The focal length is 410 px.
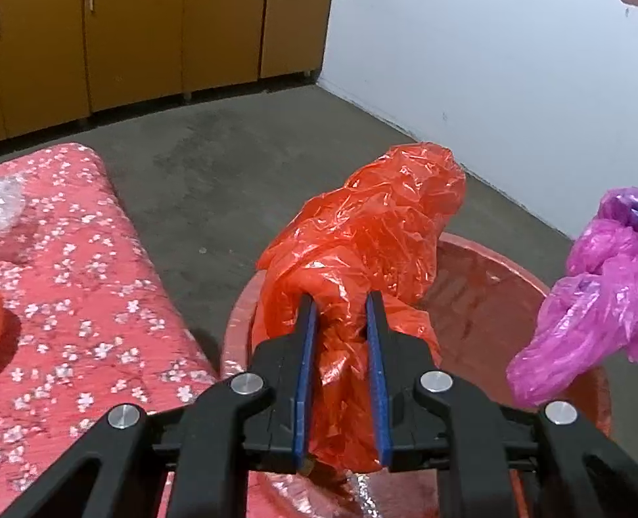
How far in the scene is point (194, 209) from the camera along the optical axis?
1141 millimetres

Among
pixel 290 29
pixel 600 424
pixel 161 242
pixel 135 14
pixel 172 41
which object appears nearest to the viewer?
pixel 600 424

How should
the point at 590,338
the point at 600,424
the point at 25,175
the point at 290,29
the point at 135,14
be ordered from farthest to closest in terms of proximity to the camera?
the point at 290,29, the point at 135,14, the point at 25,175, the point at 600,424, the point at 590,338

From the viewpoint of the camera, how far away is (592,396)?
0.788ft

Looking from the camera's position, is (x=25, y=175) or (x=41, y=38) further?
(x=41, y=38)

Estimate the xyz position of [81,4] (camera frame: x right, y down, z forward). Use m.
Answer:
(-0.894, -0.877, 1.066)

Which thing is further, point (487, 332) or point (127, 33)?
point (127, 33)

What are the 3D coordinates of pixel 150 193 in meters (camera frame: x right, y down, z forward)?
(-0.524, -0.190, 1.169)

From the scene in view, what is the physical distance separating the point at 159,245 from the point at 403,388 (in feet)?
3.414

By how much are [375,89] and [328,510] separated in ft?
5.852

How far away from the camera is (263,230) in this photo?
1.113 m

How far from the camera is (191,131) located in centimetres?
147.6

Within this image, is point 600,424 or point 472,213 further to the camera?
point 472,213

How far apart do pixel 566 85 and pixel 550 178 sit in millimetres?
328

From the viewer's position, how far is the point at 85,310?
24.6cm

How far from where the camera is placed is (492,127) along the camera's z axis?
4.297 feet

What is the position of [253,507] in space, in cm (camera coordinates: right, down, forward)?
(-3.4, 12.6, 17.4)

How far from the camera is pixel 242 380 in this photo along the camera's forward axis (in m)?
0.080

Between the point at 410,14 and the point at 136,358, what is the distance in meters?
1.612

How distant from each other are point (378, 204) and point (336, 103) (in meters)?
1.835

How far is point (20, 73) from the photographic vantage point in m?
1.079

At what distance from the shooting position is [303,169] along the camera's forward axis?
1367 mm

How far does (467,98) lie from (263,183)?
0.812m
